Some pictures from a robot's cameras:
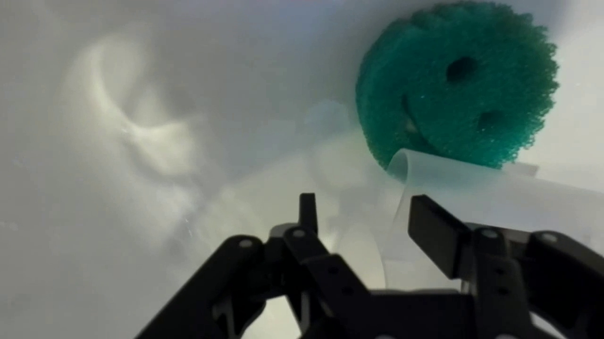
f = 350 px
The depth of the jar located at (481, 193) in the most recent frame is 0.172 m.
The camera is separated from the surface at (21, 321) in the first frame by 0.289 m.
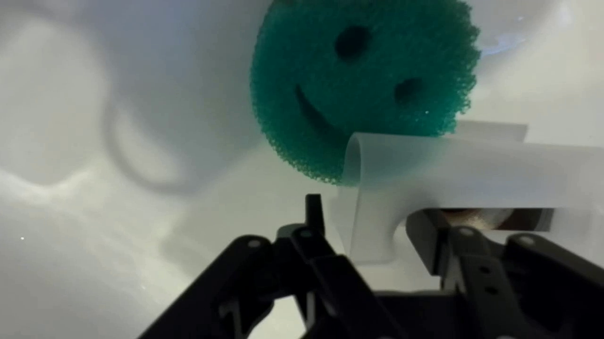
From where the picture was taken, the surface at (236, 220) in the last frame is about 0.216 m away.
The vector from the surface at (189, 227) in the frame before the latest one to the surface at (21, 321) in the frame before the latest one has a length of 0.181 m.
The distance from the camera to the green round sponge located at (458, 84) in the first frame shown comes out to 0.170 m.
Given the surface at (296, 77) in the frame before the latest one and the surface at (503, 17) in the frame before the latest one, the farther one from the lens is the surface at (296, 77) in the frame before the latest one.
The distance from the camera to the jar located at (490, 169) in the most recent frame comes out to 0.151 m.
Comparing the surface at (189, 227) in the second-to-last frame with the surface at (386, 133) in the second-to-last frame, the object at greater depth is the surface at (189, 227) in the second-to-last frame.
